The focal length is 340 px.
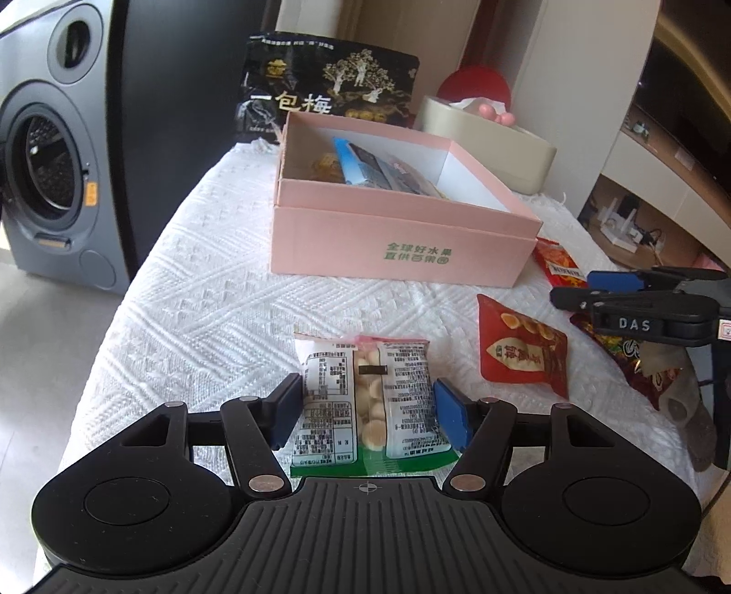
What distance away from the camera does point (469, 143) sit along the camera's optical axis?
445mm

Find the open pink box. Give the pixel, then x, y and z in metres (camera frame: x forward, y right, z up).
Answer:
(402, 247), at (0.225, 0.024, 0.036)

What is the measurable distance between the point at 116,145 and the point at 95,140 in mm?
57

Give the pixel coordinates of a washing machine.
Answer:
[46,183]

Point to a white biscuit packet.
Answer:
(366, 398)

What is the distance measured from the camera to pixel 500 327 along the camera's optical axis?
0.691 ft

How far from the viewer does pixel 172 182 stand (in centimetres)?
60.5

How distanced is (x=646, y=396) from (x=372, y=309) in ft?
0.804

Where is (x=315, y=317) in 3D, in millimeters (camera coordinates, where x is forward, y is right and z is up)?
(202, -30, -9)

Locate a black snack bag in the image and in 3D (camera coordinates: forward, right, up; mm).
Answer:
(329, 96), at (399, -50, 275)

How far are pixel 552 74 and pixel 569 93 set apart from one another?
0.089 metres

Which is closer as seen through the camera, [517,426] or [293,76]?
[517,426]

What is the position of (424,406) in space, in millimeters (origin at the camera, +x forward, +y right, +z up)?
(136, 24, -44)

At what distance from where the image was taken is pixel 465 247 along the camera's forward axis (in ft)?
0.768

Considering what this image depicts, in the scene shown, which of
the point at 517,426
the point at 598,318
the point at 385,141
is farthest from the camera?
the point at 385,141

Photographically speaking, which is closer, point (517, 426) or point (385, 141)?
point (517, 426)

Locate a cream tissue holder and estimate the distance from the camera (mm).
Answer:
[494,142], 444 mm

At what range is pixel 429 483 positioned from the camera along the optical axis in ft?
0.199

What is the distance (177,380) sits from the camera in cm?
14.7

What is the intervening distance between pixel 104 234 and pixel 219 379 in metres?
0.786

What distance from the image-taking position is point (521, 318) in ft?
0.730

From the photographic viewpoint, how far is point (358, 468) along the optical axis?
0.120m
